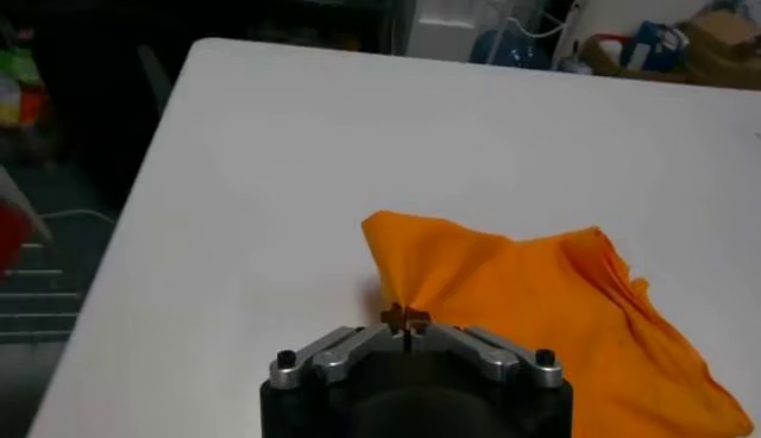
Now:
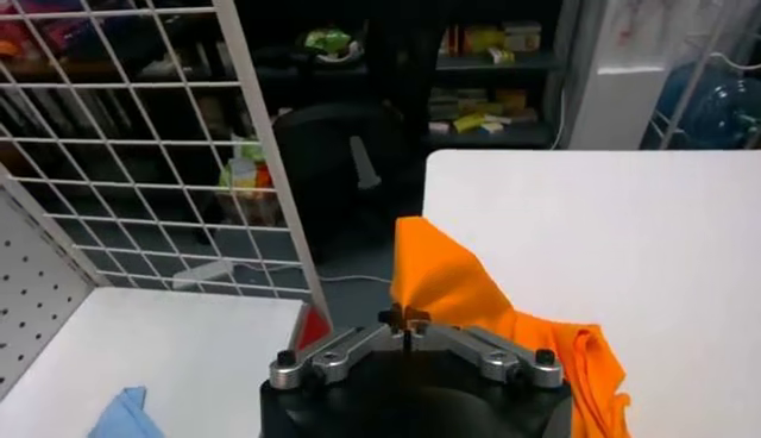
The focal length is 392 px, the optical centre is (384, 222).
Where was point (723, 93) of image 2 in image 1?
[517, 56]
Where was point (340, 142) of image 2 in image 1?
[125, 51]
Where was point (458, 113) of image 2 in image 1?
hidden
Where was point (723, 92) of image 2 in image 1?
[517, 55]
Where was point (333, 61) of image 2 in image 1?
out of view
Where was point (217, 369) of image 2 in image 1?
out of view
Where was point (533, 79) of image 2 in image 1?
[367, 24]
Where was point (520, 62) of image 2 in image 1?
[349, 0]
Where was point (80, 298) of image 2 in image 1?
out of view
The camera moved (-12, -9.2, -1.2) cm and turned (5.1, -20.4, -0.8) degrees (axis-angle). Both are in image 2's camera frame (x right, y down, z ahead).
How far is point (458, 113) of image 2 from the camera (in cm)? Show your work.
Same point in image 1: hidden, so can't triangulate
Estimated depth ≈ 187.2 cm
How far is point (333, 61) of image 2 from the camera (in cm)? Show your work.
Same point in image 1: out of view, so can't triangulate
Estimated depth ≈ 163.9 cm
